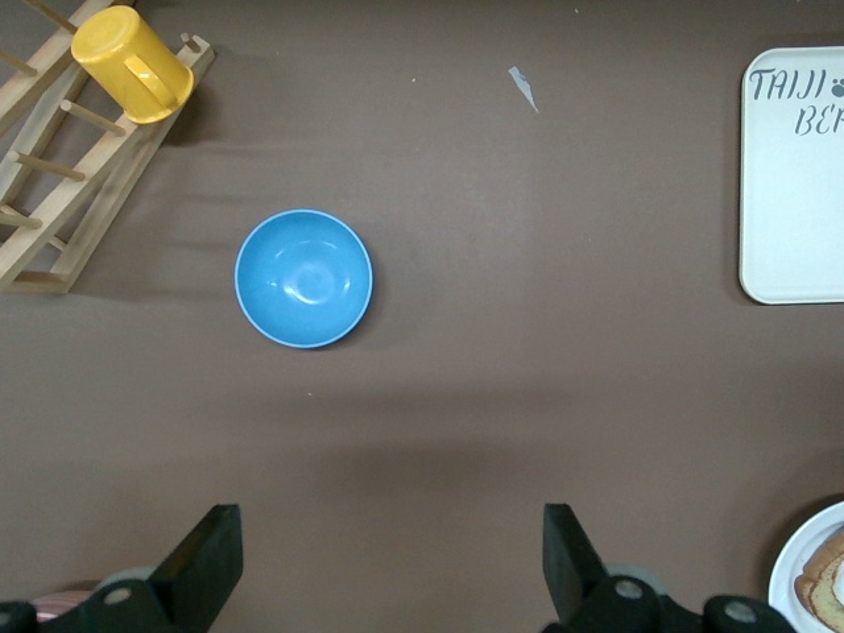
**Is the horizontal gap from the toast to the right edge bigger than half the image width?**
no

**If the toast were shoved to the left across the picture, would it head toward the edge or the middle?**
the middle

